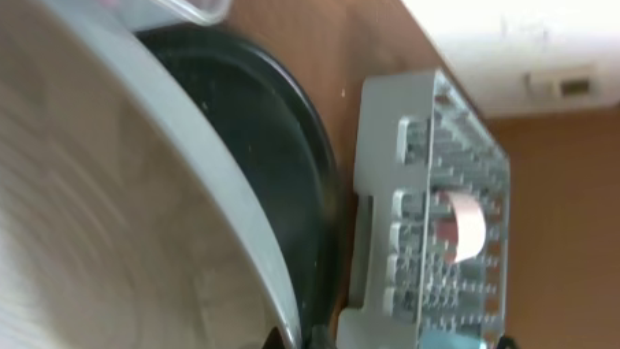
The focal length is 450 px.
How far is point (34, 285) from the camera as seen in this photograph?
12.7 cm

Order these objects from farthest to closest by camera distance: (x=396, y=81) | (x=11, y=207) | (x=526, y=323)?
1. (x=526, y=323)
2. (x=396, y=81)
3. (x=11, y=207)

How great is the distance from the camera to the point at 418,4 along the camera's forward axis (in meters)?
0.76

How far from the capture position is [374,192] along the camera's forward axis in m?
0.58

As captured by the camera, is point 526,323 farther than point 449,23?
Yes

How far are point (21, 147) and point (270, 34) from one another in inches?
15.25

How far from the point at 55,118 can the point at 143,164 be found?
0.02m

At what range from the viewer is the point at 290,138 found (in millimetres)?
481

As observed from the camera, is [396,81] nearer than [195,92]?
No

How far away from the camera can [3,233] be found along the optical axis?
0.395 feet

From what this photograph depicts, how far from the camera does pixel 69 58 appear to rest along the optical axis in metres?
0.08

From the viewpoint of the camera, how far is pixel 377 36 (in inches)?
26.33

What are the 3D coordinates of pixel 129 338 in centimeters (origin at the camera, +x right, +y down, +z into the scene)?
(-5.3, 4.8, 12.6)

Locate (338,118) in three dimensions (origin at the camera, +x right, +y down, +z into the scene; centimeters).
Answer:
(3.7, -7.1, 57.3)

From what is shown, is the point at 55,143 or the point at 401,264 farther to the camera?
the point at 401,264

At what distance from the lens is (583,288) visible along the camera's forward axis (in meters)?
0.94

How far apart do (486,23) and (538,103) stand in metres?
0.38

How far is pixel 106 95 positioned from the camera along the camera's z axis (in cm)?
8.6

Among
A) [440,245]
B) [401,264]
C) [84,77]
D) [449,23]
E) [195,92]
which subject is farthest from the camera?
[449,23]

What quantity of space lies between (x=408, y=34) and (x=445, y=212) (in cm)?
31.4

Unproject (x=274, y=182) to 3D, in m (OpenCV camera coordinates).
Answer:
(-0.037, 0.009, 0.456)

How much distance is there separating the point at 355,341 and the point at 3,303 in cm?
46.6

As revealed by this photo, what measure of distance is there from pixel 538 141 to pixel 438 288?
556 mm
